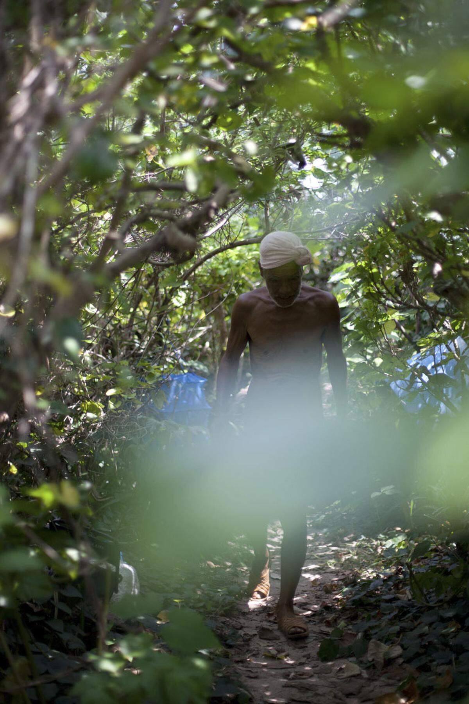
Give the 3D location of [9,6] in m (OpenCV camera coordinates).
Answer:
(-0.48, -0.74, 1.44)

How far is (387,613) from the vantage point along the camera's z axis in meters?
3.26

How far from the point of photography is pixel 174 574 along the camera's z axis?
13.7ft

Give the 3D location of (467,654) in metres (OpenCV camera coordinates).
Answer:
(0.83, 1.08, 2.40)

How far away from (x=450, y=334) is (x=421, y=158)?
6.52ft

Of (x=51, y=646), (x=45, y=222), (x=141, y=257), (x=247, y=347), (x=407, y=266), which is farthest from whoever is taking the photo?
(x=247, y=347)

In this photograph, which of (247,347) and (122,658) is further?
(247,347)

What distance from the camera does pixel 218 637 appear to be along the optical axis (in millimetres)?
3236

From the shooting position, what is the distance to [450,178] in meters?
1.28

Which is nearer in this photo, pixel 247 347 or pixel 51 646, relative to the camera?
pixel 51 646

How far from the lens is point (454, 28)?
4.89 ft

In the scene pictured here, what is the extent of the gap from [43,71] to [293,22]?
59cm

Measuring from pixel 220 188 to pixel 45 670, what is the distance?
148 cm

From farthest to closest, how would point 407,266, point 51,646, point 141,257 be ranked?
point 407,266
point 51,646
point 141,257

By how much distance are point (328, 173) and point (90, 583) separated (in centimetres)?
323

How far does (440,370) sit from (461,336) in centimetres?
147

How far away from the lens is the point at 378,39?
1.99m

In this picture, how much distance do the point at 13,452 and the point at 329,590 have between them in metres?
2.22

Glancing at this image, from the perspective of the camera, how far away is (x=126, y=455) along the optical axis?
14.1 ft

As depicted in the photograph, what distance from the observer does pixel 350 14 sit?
60.7 inches

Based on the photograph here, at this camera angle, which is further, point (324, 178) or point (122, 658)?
point (324, 178)

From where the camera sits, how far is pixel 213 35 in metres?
1.50

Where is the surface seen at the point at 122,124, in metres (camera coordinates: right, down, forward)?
(-0.52, -1.06, 3.11)
